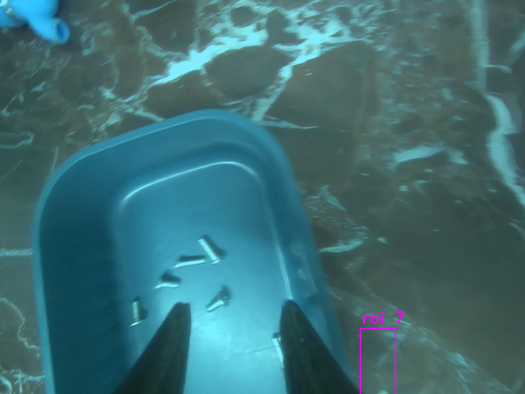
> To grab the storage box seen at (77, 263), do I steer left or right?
left
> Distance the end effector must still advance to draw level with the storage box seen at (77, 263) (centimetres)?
5.8
